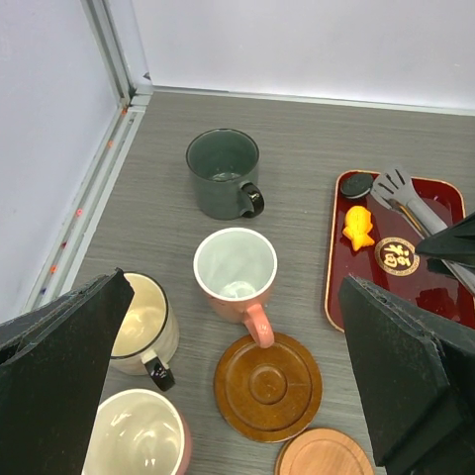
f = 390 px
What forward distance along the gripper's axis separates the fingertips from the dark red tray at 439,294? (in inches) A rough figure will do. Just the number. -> 6
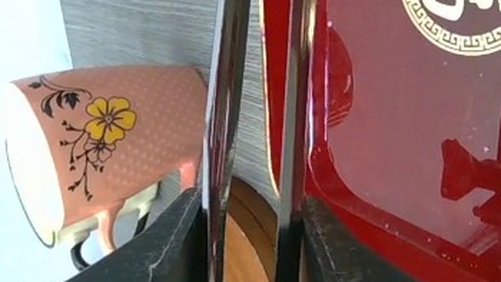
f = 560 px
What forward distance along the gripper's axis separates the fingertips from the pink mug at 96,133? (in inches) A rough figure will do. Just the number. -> 4
